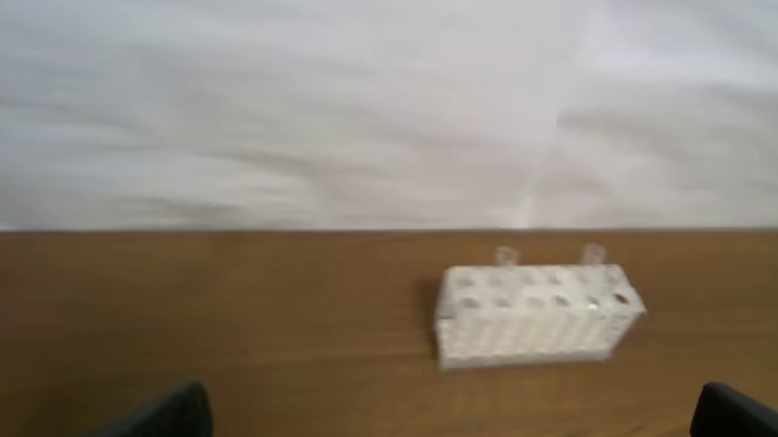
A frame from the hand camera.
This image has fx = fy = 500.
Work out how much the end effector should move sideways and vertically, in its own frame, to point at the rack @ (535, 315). 2.3 inches to the right, 7.6 inches down
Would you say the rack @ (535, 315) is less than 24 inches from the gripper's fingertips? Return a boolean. true
